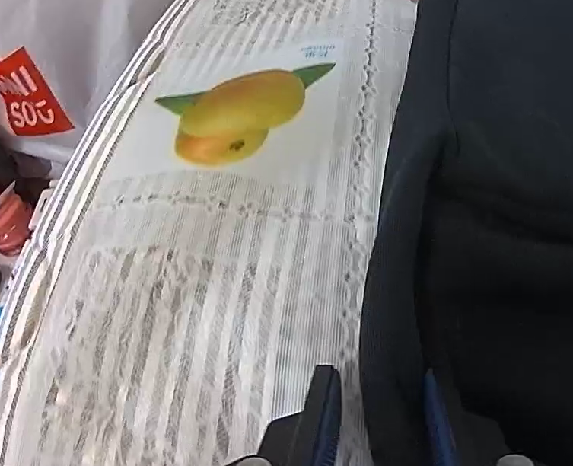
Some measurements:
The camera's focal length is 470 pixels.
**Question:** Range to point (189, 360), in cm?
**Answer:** About 13.4cm from the camera.

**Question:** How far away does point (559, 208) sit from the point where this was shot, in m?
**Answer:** I'd estimate 0.130m.

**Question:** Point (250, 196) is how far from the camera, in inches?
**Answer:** I'd estimate 6.6in.

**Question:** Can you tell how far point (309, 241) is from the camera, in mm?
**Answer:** Its depth is about 153mm.

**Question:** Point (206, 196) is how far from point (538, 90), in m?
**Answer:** My estimate is 0.135m.

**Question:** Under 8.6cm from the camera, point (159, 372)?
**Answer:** no

